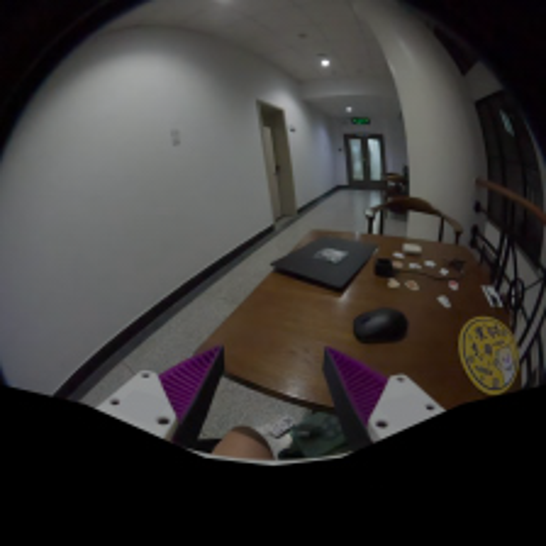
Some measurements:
Seen from the camera, the black mouse at (381, 322) lies at a depth of 33 centimeters.
The depth of the surface at (164, 210) exceeds that of the wooden table at (293, 330) by 123 centimeters.
Looking through the camera, the surface at (135, 305) is about 153 centimeters away.
The distance from the black mouse at (381, 322) to the wooden table at (293, 330) is 17 centimeters.
The surface at (315, 218) is at a depth of 393 centimeters.
The distance from the camera to the surface at (171, 147) is 149 centimeters.
From where the picture was taken, the surface at (237, 157) is about 231 centimeters away.
The distance from the camera to the surface at (376, 191) is 608 centimeters.
